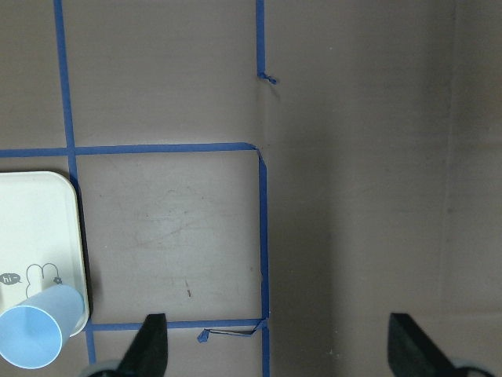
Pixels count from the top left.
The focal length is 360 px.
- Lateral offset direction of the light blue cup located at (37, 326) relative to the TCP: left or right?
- Confirmed: left.
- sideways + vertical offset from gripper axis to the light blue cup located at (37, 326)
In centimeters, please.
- It's 28.9 cm to the left and 14.9 cm down.
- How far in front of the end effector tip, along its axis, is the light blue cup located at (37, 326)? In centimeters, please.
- About 28.3 cm.
